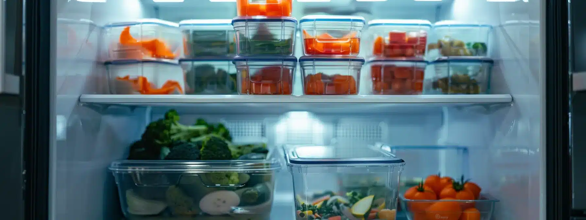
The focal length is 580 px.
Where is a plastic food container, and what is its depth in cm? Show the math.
Position in the image: (145, 77)
Edge pixels: (108, 76), (184, 80)
Size in pixels = sqrt((184 - 108)^2 + (80 - 76)^2) = 76 px
Real size: about 11.5 cm
Depth = focal length * real size / size in pixels = 580 * 11.5 / 76 = 87.8 cm
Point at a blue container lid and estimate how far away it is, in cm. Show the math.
Position in the image: (340, 156)
Edge pixels: (284, 153), (404, 161)
Size in pixels = sqrt((404 - 284)^2 + (161 - 153)^2) = 120 px
Real size: about 18.9 cm
Depth = focal length * real size / size in pixels = 580 * 18.9 / 120 = 91.3 cm
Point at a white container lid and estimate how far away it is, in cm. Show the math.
Position in the image: (144, 23)
Edge pixels: (104, 26), (177, 23)
Size in pixels = sqrt((177 - 104)^2 + (26 - 23)^2) = 73 px
Real size: about 11.1 cm
Depth = focal length * real size / size in pixels = 580 * 11.1 / 73 = 88.2 cm
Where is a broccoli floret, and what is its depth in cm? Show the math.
Position in the image: (183, 151)
Edge pixels: (167, 154), (199, 149)
Size in pixels = sqrt((199 - 167)^2 + (154 - 149)^2) = 32 px
Real size: about 5.1 cm
Depth = focal length * real size / size in pixels = 580 * 5.1 / 32 = 92.4 cm
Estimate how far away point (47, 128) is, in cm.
74.9
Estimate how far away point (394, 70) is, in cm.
86.0
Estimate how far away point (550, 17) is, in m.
0.736
